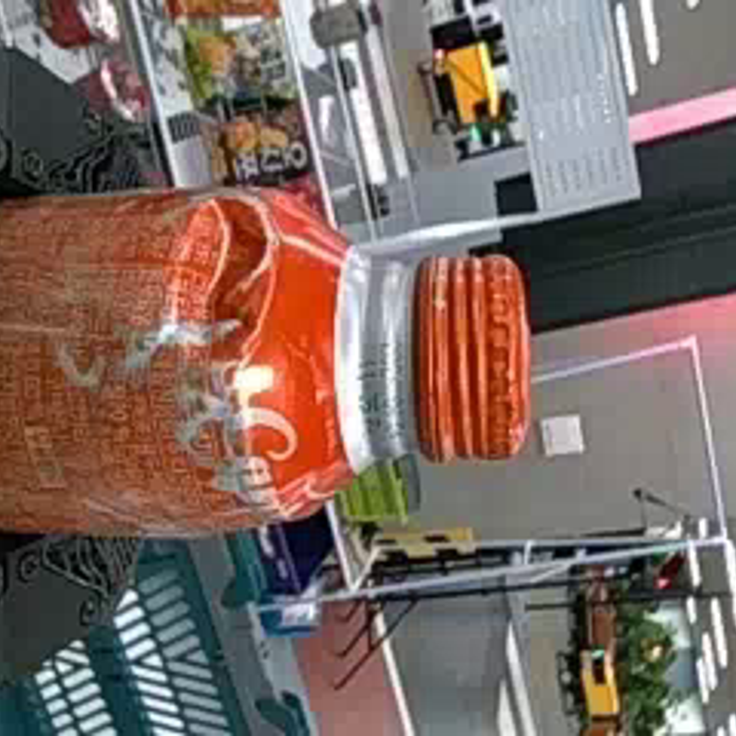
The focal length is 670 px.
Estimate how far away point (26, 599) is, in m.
0.136
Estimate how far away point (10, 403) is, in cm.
12.3
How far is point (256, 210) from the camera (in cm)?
12.9
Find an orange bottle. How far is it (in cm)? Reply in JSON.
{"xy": [139, 363], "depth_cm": 11.7}
